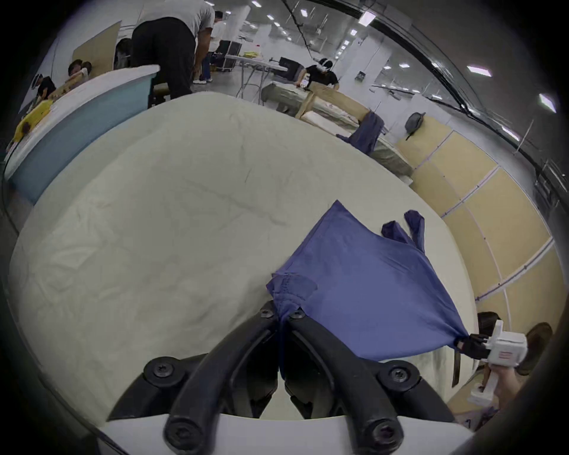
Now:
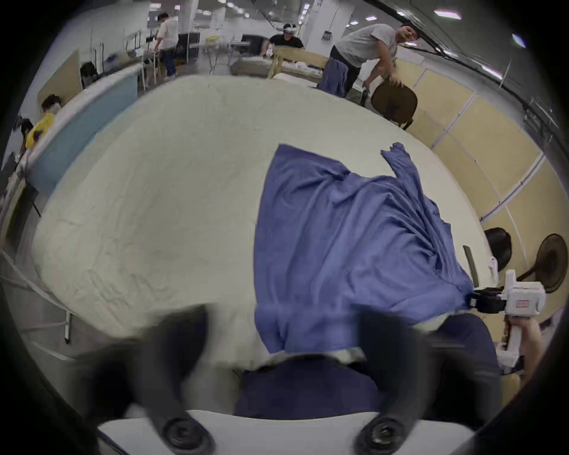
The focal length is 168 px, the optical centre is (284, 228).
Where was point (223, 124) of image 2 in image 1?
[234, 196]
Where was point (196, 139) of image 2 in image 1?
[193, 220]
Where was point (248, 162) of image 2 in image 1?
[258, 285]
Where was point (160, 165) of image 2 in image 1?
[140, 257]
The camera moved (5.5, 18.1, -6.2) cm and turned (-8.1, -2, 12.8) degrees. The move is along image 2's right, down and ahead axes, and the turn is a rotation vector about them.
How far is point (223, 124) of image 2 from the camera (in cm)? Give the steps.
Same point in image 1: (234, 196)
Lens distortion: too large to triangulate
Depth: about 35.5 cm
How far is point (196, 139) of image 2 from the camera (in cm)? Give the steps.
Same point in image 1: (193, 220)
Lens distortion: too large to triangulate
Depth: about 30.9 cm
